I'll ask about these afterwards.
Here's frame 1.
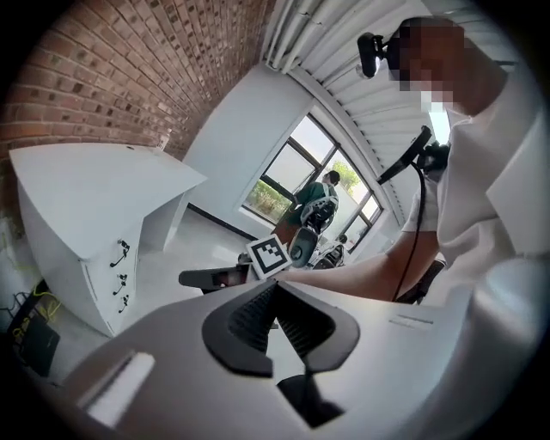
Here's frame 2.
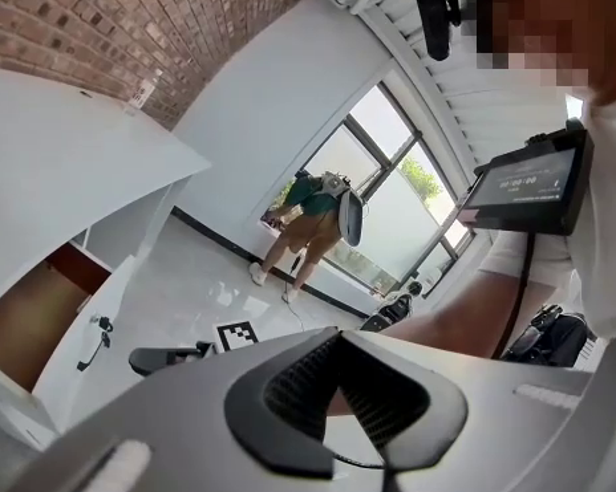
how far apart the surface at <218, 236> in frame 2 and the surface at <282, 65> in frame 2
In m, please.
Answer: 1.79
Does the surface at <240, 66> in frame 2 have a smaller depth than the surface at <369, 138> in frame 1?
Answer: yes
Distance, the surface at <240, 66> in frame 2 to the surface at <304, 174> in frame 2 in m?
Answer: 1.28
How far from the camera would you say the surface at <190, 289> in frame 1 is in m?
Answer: 0.89
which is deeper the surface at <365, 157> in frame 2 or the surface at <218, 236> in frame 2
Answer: surface at <365, 157> in frame 2
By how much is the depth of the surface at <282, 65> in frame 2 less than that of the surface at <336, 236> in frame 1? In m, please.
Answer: 1.99
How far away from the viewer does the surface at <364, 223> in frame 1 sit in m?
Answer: 3.56
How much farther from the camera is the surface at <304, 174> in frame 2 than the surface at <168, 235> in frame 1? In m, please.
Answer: 1.27
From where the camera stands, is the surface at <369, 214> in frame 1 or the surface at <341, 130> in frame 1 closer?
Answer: surface at <341, 130> in frame 1
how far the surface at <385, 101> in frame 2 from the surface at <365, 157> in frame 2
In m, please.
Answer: 0.81
